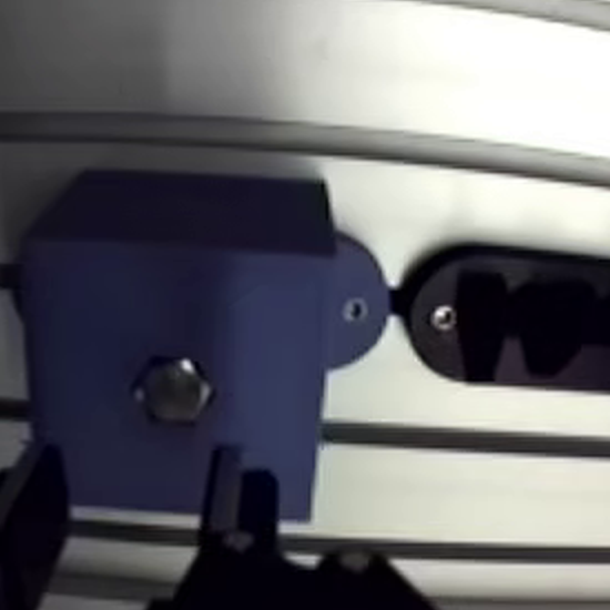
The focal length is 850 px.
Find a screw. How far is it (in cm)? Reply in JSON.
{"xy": [176, 391], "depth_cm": 20.5}
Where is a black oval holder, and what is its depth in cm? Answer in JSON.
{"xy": [526, 320], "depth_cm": 23.9}
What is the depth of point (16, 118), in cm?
24.9
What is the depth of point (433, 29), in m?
0.230
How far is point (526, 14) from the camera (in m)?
0.230
